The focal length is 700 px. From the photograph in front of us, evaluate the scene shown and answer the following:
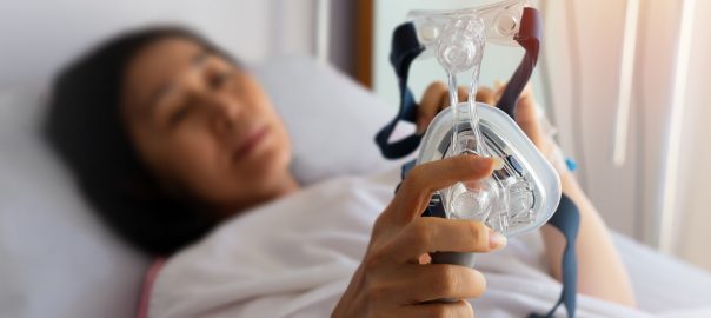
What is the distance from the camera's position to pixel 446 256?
42 cm

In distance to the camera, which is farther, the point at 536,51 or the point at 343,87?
the point at 343,87

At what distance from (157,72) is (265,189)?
9.4 inches

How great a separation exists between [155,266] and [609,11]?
65cm

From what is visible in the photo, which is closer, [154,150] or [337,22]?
[154,150]

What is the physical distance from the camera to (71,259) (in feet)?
3.01

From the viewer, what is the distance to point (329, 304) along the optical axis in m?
0.65

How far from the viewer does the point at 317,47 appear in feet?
4.99

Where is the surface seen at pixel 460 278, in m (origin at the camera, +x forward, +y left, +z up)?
(0.42, -0.06, -0.07)

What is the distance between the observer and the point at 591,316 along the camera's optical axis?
1.90ft

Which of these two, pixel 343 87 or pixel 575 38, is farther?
pixel 343 87

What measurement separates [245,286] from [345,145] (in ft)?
1.66

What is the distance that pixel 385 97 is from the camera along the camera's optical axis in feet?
4.83

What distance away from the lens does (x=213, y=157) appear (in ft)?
3.41

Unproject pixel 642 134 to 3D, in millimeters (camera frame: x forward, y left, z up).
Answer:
(832, -339, 29)

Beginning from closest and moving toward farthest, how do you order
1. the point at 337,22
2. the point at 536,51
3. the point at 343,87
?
the point at 536,51
the point at 343,87
the point at 337,22

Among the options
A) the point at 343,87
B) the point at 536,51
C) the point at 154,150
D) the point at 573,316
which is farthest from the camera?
the point at 343,87

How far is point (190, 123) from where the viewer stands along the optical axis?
104 cm

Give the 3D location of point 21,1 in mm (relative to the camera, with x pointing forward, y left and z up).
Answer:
(1116, 530, 249)

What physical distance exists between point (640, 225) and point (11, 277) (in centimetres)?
79

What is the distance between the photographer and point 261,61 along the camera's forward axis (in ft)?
4.43

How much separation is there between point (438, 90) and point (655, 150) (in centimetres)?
40

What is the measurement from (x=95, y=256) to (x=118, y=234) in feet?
0.24
